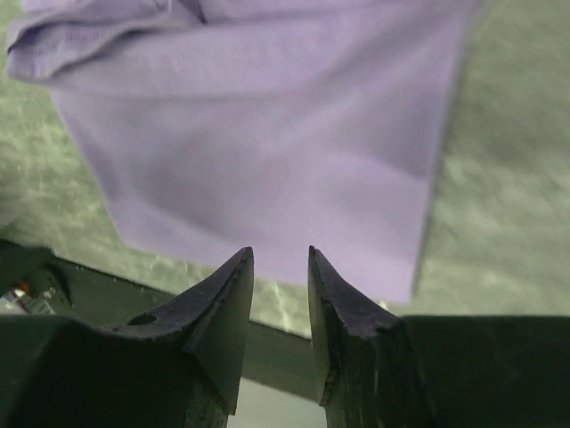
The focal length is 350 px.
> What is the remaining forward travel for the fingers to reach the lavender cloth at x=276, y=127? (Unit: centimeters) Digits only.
8.2
